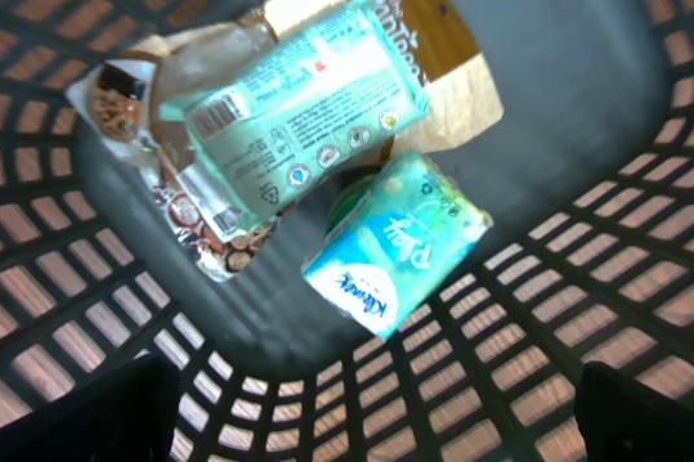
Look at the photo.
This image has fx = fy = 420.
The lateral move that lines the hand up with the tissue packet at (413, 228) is 0.018 m right.
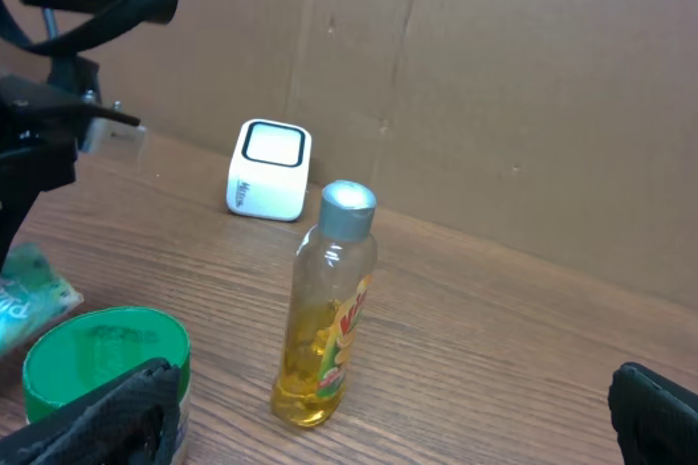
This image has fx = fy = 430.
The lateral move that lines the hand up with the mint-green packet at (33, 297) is 0.223 m left.
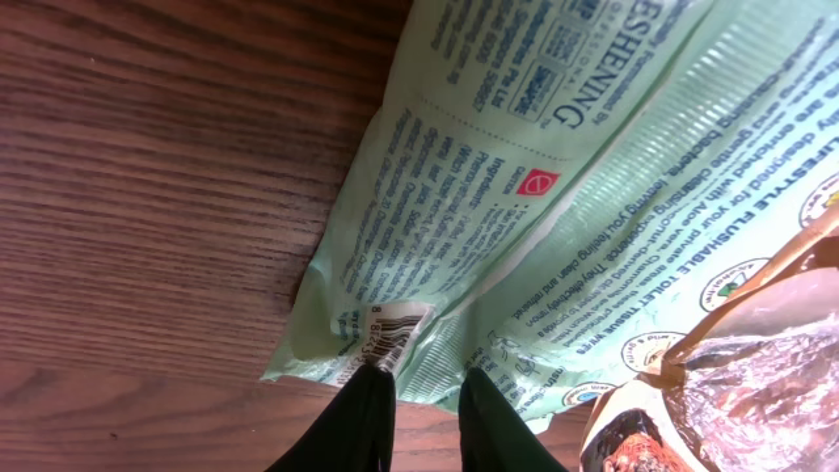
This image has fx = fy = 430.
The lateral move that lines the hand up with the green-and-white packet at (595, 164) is 0.028 m right.
